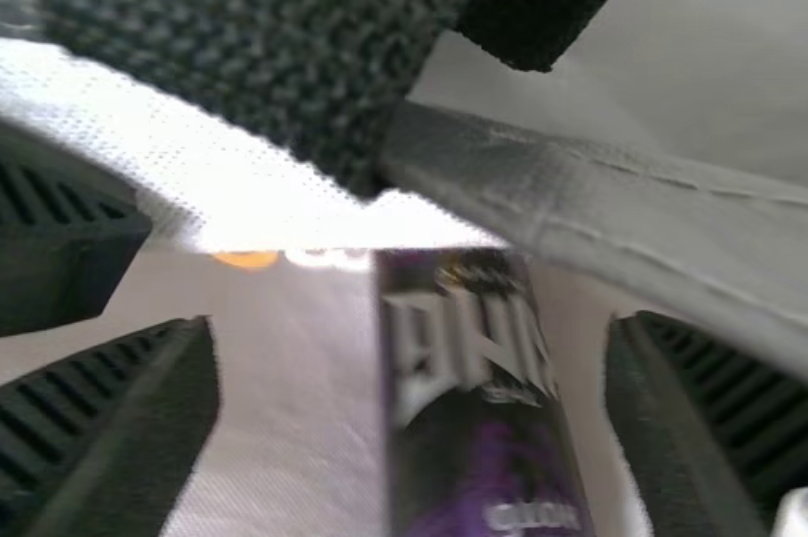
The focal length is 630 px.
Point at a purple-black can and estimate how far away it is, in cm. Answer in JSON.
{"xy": [493, 533], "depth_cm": 15.1}
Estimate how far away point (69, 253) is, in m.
0.09
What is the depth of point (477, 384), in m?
0.18
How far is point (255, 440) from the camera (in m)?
0.20
